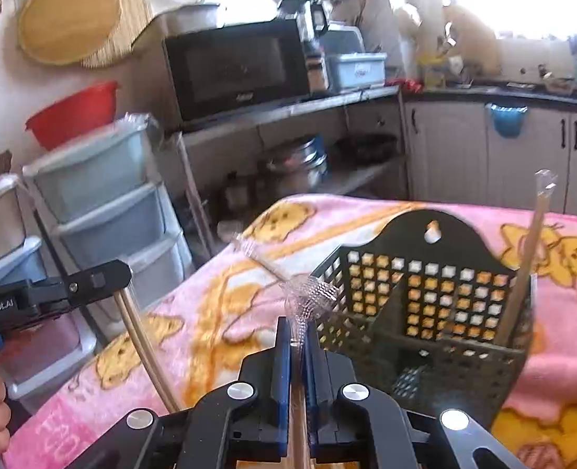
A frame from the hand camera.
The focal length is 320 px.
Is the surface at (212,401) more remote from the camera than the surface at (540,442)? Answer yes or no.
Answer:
no
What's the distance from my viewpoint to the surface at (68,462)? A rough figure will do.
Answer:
Roughly 22 centimetres from the viewpoint.
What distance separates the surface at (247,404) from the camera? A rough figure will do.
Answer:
It's 7 centimetres away.
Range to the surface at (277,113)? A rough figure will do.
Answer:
It's roughly 94 centimetres from the lens.
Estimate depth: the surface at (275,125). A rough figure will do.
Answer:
The camera is 142 centimetres from the surface at (275,125).
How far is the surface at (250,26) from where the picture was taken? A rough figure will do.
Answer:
The depth is 76 centimetres.
